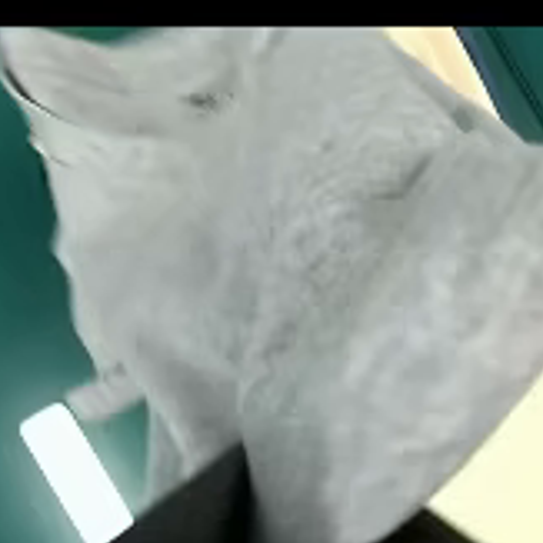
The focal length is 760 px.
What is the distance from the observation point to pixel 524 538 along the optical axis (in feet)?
1.57

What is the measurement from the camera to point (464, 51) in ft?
1.66

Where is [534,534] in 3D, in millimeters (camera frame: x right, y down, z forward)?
(168, 168, 480)

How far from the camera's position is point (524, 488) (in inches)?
18.98

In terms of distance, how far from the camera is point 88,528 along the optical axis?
474mm

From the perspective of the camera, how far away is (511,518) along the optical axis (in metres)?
0.48

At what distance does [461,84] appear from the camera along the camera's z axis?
0.50 metres

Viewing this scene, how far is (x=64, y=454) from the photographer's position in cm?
47.9

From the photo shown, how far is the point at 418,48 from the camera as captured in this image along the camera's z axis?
1.667 ft

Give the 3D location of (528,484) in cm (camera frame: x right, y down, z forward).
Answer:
(16.4, 13.6, 48.2)

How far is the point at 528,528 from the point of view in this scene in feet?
1.58
